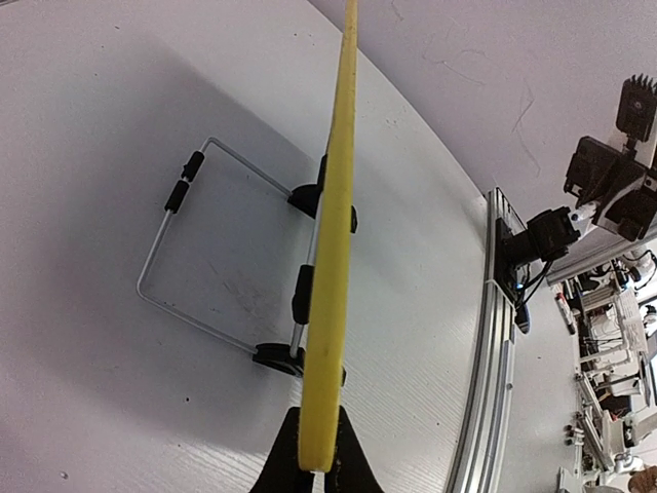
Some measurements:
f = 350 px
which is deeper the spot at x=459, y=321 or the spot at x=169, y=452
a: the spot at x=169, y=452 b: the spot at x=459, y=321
b: the spot at x=459, y=321
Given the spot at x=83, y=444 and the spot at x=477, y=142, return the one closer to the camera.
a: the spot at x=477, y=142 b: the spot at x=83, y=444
b: the spot at x=83, y=444
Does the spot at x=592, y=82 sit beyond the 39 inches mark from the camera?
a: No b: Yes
a: No
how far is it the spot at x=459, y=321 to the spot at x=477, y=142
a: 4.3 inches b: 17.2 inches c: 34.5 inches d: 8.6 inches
b: 17.2 inches
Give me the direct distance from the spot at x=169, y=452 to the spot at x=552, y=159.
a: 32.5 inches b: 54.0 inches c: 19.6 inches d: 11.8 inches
a: 32.5 inches
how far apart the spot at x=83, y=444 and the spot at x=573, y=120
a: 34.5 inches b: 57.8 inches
a: 34.5 inches
